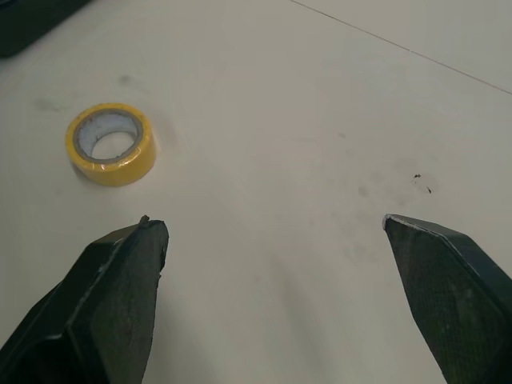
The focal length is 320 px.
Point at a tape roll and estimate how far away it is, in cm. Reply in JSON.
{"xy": [100, 120], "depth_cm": 18.7}
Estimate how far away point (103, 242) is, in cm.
7.3
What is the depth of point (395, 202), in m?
0.195
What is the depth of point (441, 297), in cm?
7.1
